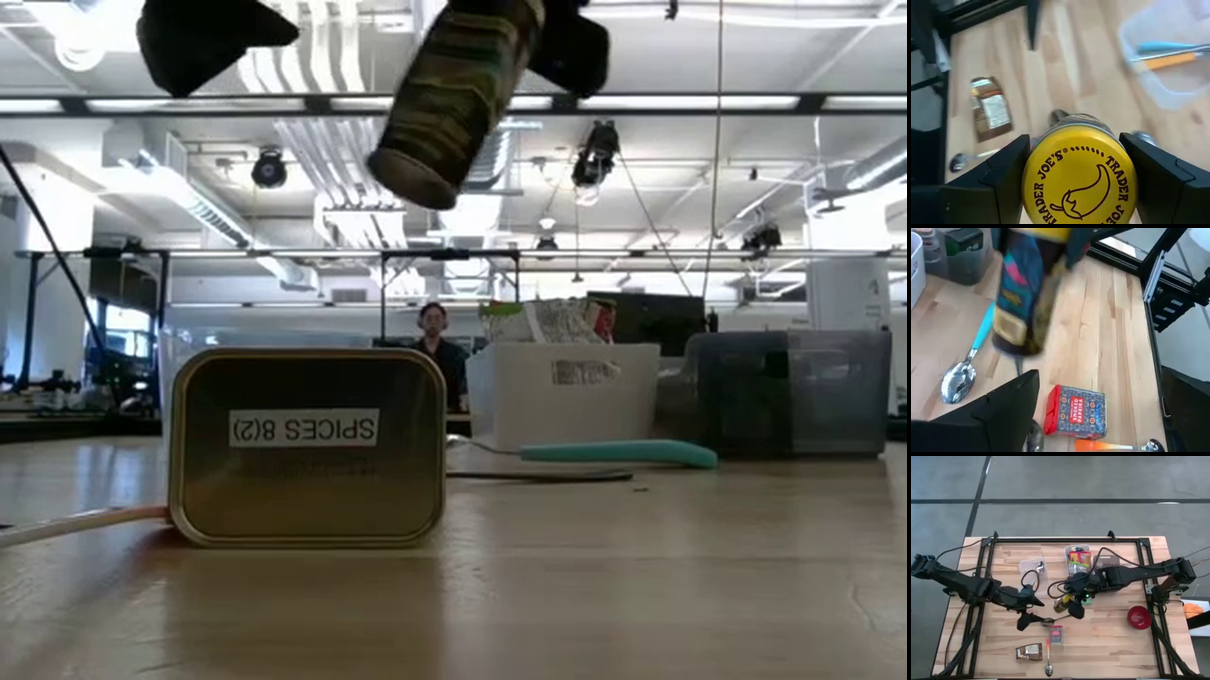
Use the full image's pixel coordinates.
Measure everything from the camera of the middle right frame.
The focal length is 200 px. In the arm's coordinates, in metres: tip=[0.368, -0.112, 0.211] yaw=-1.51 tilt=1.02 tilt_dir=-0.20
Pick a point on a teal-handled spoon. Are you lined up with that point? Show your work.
Teal-handled spoon: pixel (969, 362)
Spot straight below the gripper: (1027, 441)
Offset right in the image ≈ -0.103 m
Offset up in the image ≈ 0.101 m
Image right, in the arm's axes = (cos(yaw), sin(yaw)) = (cos(-1.51), sin(-1.51)) = (0.061, -0.998)
Image up, in the arm's axes = (-sin(yaw), cos(yaw)) = (0.998, 0.061)
Move = offset right × image right + offset up × image up = -0.103 × (0.061, -0.998) + 0.101 × (0.998, 0.061) = (0.095, 0.109) m
Goal = tip + move = (0.368, -0.112) + (0.095, 0.109) = (0.463, -0.003) m
Distance to move = √(0.095² + 0.109²) = 0.145 m
Lined up (within 0.02 m)? 0.145 ≥ 0.02, so no
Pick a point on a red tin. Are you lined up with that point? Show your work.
Red tin: pixel (1076, 411)
Spot straight below the gripper: (1027, 441)
Offset right in the image ≈ 0.056 m
Offset up in the image ≈ 0.038 m
Image right, in the arm's axes = (cos(yaw), sin(yaw)) = (cos(-1.51), sin(-1.51)) = (0.061, -0.998)
Image up, in the arm's axes = (-sin(yaw), cos(yaw)) = (0.998, 0.061)
Move = offset right × image right + offset up × image up = 0.056 × (0.061, -0.998) + 0.038 × (0.998, 0.061) = (0.041, -0.054) m
Goal = tip + move = (0.368, -0.112) + (0.041, -0.054) = (0.409, -0.166) m
Distance to move = √(0.041² + (-0.054)²) = 0.068 m
Lined up (within 0.02 m)? 0.068 ≥ 0.02, so no
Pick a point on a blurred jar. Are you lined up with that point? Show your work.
Blurred jar: pixel (1025, 296)
Spot straight below the gripper: (1027, 441)
Offset right in the image ≈ -0.047 m
Offset up in the image ≈ 0.063 m
Image right, in the arm's axes = (cos(yaw), sin(yaw)) = (cos(-1.51), sin(-1.51)) = (0.061, -0.998)
Image up, in the arm's axes = (-sin(yaw), cos(yaw)) = (0.998, 0.061)
Move = offset right × image right + offset up × image up = -0.047 × (0.061, -0.998) + 0.063 × (0.998, 0.061) = (0.060, 0.051) m
Goal = tip + move = (0.368, -0.112) + (0.060, 0.051) = (0.428, -0.061) m
Distance to move = √(0.060² + 0.051²) = 0.079 m
Lined up (within 0.02 m)? 0.079 ≥ 0.02, so no
